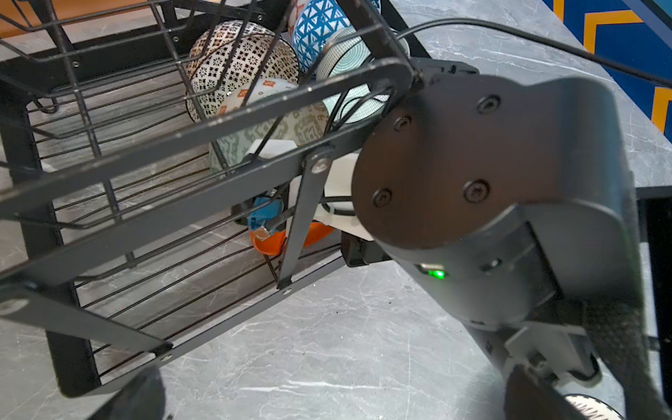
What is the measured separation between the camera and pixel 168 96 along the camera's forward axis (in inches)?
15.43

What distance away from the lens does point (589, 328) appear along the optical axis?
0.108m

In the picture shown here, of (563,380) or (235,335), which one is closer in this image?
(563,380)

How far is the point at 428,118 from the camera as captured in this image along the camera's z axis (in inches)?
4.33

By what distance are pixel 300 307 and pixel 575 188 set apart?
297mm

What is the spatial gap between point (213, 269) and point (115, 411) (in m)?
0.274

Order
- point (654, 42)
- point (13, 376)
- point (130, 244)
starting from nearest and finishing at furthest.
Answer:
1. point (130, 244)
2. point (13, 376)
3. point (654, 42)

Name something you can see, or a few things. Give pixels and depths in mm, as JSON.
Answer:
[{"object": "dish rack", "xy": [20, 132], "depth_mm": 317}]

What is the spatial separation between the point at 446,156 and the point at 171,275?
30.5 centimetres

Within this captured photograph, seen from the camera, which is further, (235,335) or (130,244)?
(235,335)

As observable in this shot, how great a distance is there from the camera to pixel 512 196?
8.4cm

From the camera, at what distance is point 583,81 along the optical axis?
0.086 metres

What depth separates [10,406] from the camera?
0.283 m

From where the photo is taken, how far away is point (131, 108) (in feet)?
1.246

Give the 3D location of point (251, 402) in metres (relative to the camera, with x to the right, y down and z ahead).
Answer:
(-0.072, 0.152, 0.313)

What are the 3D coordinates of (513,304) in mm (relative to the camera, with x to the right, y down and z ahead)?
(56, 28, 114)

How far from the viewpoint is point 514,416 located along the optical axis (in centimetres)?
9.8

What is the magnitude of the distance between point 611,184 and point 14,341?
1.325ft
